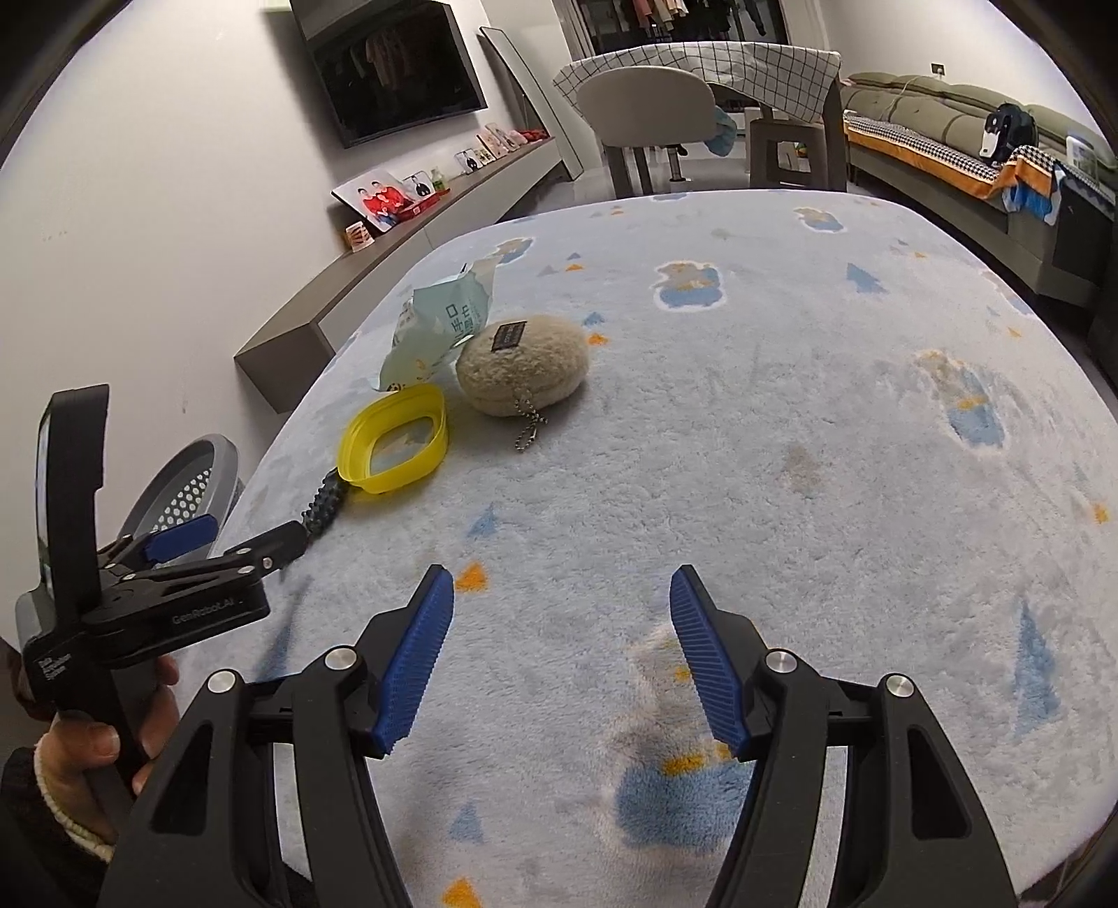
For the beige fuzzy ball, the width is 7.2 cm.
The beige fuzzy ball at (x=537, y=357) and the yellow plastic lid at (x=420, y=401) sit about 9.2 cm from each other.
The distance between the lens and the beige fuzzy ball is 21.1 cm.
